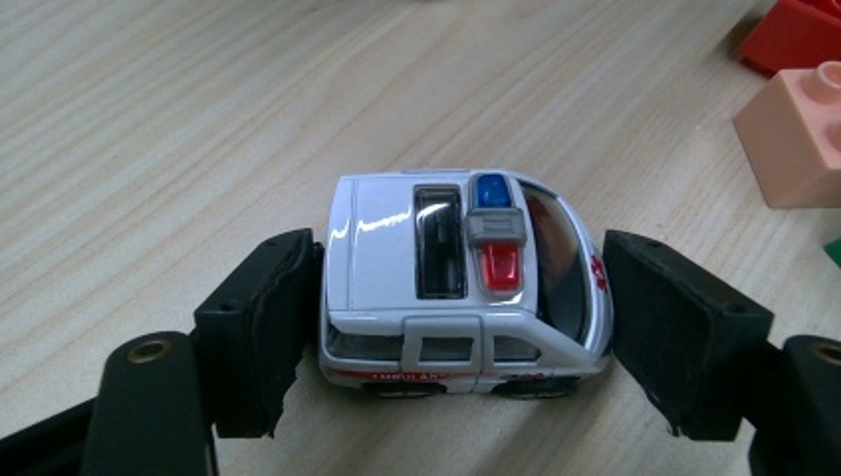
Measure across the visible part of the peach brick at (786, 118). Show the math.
Actual size: about 3.6 cm
Edges: (786, 70), (786, 207)
Apparent size = 207 - 70 = 137 px
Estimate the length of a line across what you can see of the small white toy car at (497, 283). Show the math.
Actual size: about 5.4 cm
Edges: (325, 281), (608, 285)
Apparent size = sqrt((608 - 325)^2 + (285 - 281)^2) = 283 px
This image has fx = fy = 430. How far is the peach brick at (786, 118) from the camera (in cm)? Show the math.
Depth = focal length * actual size / apparent size = 430 * 3.6 / 137 = 11.3 cm
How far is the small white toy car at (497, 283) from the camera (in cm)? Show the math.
Depth = focal length * actual size / apparent size = 430 * 5.4 / 283 = 8.2 cm
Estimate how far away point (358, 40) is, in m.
0.147
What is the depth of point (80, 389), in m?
0.100
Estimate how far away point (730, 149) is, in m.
0.126
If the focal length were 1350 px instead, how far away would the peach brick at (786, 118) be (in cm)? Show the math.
Depth = focal length * actual size / apparent size = 1350 * 3.6 / 137 = 35.5 cm
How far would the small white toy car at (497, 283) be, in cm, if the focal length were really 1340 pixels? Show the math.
Depth = focal length * actual size / apparent size = 1340 * 5.4 / 283 = 25.6 cm
